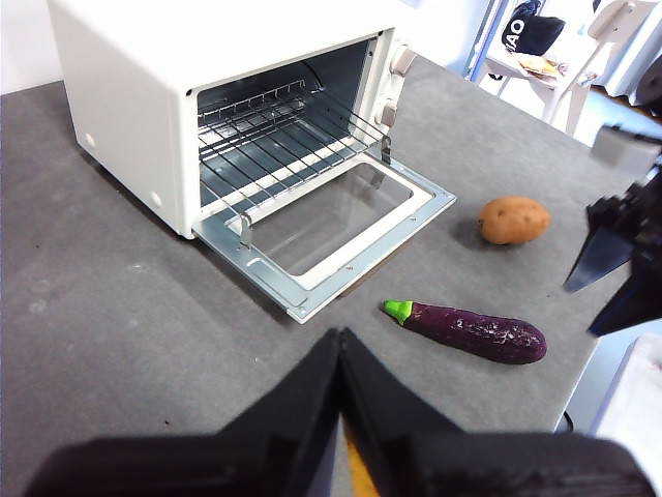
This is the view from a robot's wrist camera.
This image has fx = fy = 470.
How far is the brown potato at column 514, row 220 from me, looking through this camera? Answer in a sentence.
The camera is 58.8 centimeters from the brown potato at column 514, row 220.
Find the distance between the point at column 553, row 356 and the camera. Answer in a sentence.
It's roughly 51.3 centimeters from the lens.
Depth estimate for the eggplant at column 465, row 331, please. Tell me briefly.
About 47.6 centimeters from the camera.
